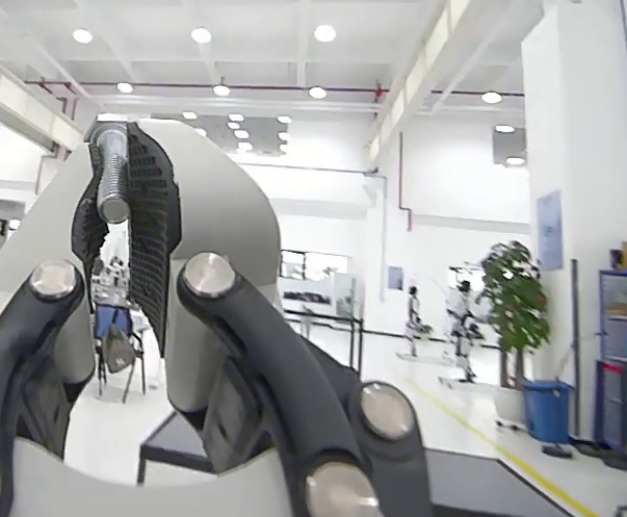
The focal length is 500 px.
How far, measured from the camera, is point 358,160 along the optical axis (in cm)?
912.2

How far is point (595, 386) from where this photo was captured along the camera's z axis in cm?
536.2

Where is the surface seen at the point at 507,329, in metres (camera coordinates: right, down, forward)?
(1.891, 0.680, 5.982)

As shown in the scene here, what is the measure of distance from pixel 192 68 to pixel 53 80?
255.2cm

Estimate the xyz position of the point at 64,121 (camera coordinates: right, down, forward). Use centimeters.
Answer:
(-427.8, -228.5, 782.0)

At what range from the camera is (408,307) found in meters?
8.990

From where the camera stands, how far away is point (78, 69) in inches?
306.27

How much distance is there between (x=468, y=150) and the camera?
9.230 m

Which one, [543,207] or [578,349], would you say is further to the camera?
[543,207]

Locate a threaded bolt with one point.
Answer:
(106, 170)

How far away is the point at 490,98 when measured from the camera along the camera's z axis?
9099mm

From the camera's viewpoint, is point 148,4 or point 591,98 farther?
point 148,4

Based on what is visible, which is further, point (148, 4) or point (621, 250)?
point (148, 4)

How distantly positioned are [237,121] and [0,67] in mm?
4221

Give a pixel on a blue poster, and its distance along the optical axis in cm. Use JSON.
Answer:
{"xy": [547, 232], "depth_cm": 597.5}

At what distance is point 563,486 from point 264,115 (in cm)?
658.7

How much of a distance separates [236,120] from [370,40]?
8.809 ft

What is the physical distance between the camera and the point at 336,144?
9.080 metres

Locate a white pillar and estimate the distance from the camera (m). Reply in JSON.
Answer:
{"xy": [580, 126], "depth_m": 5.533}

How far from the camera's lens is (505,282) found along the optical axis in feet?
19.791
